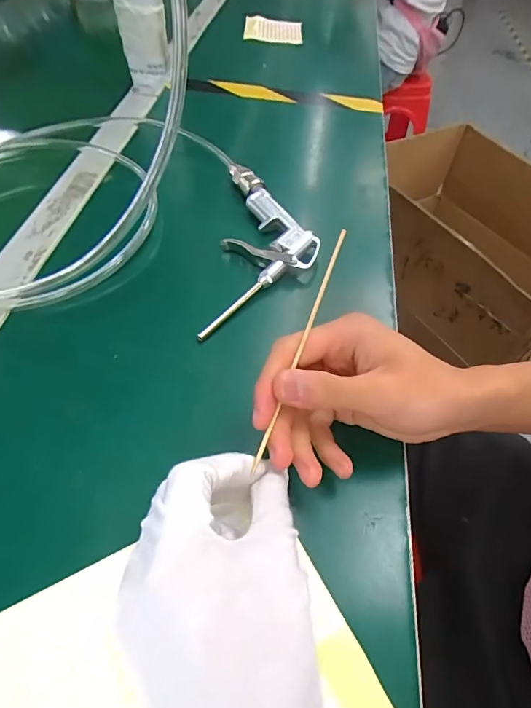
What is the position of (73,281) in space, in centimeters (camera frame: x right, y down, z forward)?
(-14.2, -5.2, 32.7)

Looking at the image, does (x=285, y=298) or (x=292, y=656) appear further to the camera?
(x=285, y=298)

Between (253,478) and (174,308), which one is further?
(174,308)

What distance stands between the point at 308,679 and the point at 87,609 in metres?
0.12

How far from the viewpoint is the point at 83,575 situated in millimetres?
221

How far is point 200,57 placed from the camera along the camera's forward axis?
3.064 ft

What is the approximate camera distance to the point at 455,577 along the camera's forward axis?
0.42 metres

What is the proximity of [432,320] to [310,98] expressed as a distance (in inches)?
21.04

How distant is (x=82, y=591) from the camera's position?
21.6 centimetres

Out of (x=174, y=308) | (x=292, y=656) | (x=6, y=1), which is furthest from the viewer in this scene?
(x=6, y=1)

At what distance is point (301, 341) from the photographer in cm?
23.3

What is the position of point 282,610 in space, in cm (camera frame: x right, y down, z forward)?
(0.8, 10.7, 16.4)

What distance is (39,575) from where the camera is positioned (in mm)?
221

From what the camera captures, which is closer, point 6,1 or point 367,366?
point 367,366

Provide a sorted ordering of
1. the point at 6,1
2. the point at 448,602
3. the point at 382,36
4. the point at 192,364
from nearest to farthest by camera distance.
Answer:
the point at 192,364
the point at 448,602
the point at 6,1
the point at 382,36

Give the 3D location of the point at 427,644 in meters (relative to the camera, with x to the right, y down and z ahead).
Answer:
(0.164, 0.294, 0.386)

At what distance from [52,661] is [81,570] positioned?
40 millimetres

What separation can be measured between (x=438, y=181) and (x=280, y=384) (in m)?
1.23

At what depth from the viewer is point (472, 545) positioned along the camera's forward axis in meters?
0.42

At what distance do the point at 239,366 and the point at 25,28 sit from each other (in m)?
1.16

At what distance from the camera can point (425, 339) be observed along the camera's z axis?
0.96 meters

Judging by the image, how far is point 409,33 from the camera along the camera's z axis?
1.40 metres
